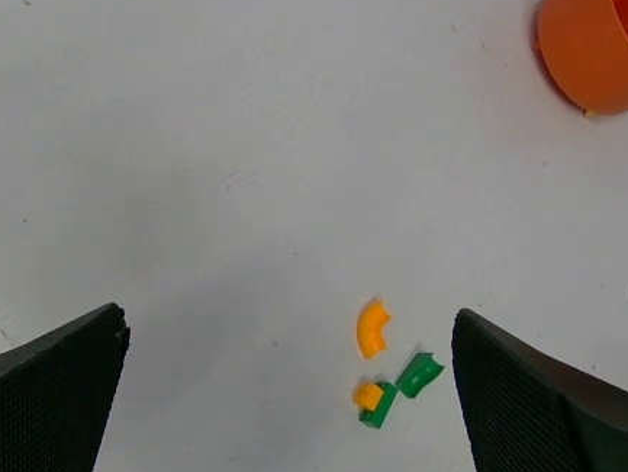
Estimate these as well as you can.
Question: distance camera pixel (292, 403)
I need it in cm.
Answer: 37.9 cm

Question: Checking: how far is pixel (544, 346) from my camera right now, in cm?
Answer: 48.9 cm

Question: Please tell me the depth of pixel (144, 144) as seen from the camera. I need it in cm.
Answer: 37.0 cm

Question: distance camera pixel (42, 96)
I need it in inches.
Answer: 13.7 in

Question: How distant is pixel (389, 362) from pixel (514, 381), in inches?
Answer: 12.7 in

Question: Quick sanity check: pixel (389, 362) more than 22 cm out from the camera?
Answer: yep

